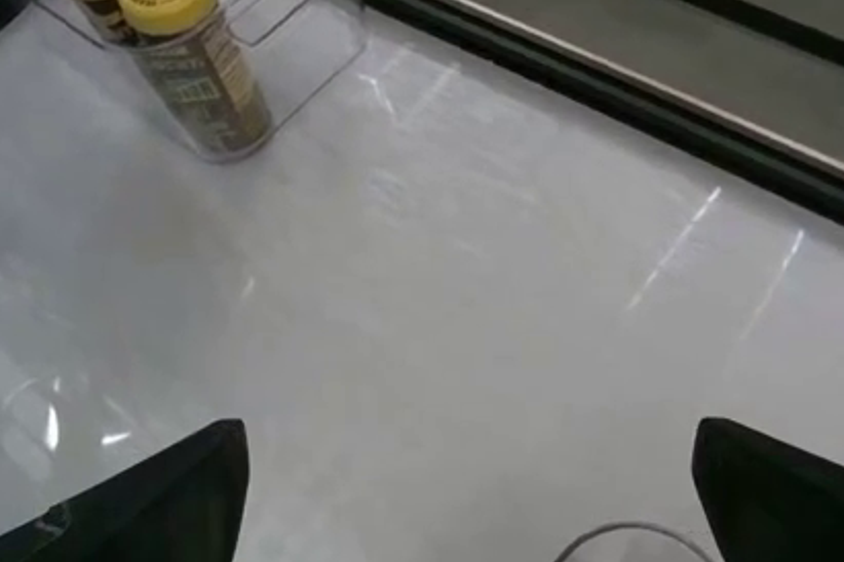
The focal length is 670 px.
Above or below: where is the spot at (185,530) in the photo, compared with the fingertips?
Below
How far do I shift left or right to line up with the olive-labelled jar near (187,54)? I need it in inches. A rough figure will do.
Left by 5 in
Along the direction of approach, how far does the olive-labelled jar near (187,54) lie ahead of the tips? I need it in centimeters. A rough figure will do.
Approximately 29 cm
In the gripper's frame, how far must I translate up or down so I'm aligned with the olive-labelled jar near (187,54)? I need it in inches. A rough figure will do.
Up by 3 in
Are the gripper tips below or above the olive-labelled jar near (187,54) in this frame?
Below
